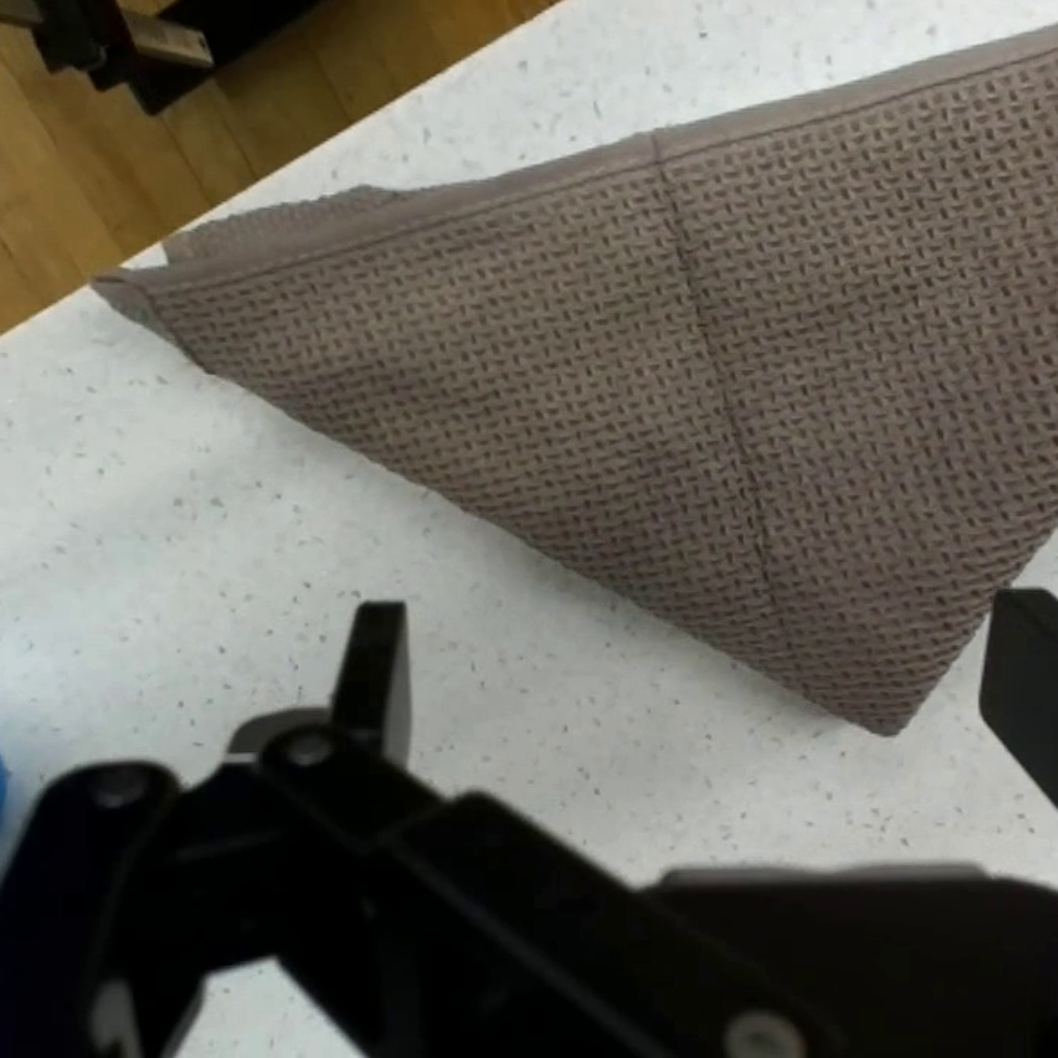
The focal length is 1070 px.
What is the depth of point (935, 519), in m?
0.28
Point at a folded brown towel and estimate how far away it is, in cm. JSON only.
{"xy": [723, 354], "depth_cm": 28.6}
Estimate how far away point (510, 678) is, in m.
0.34
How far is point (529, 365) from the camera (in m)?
0.28
